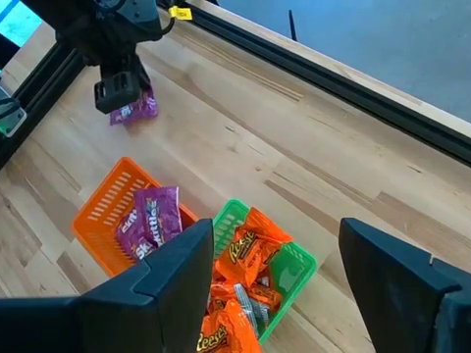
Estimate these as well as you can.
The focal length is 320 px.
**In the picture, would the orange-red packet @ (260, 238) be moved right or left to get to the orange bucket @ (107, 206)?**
Left

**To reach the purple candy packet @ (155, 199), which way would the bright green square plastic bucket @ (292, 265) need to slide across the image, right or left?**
Left

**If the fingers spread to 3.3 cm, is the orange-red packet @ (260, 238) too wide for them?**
Yes

